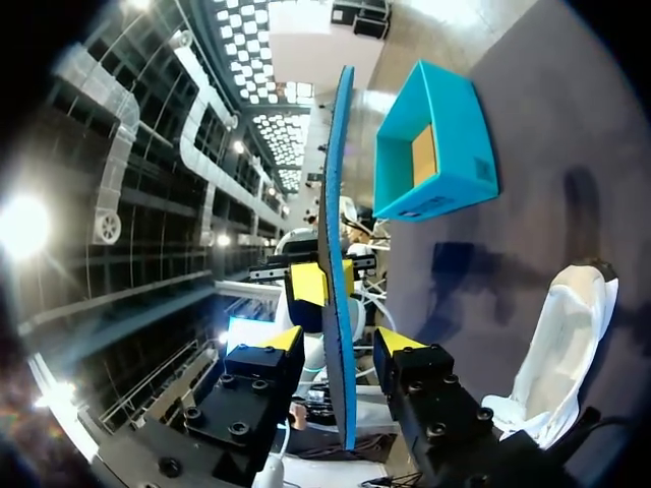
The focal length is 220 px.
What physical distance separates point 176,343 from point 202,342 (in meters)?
1.080

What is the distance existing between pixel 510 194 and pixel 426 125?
394 mm

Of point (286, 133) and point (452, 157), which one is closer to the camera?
point (452, 157)

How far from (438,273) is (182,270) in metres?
6.733

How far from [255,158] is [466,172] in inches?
330.73

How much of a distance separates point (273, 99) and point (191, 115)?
9.503 ft

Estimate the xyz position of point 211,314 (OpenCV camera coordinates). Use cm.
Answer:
(-426.8, 214.2, 594.6)

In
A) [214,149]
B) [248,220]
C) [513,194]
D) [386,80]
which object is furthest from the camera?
[248,220]

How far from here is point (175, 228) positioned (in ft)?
15.445

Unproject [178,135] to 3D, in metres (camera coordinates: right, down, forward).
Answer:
(-4.256, -3.016, 3.835)

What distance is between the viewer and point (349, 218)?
2.366m

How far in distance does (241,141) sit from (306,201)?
11.045ft

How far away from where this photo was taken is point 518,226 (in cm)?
25.8

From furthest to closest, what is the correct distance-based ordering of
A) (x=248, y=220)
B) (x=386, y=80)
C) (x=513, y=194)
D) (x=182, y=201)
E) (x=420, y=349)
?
(x=248, y=220)
(x=182, y=201)
(x=386, y=80)
(x=513, y=194)
(x=420, y=349)

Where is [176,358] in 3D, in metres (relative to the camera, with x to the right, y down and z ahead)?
(-4.775, 3.167, 4.287)

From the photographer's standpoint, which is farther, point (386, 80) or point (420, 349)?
point (386, 80)

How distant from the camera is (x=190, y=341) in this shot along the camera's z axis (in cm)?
501.3

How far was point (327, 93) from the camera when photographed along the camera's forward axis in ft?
17.638

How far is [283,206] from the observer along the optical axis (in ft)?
25.221

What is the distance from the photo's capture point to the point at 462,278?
0.407 meters

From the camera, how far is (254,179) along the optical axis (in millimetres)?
7371

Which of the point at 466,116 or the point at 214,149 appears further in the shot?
the point at 214,149

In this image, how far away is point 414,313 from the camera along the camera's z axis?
0.611m
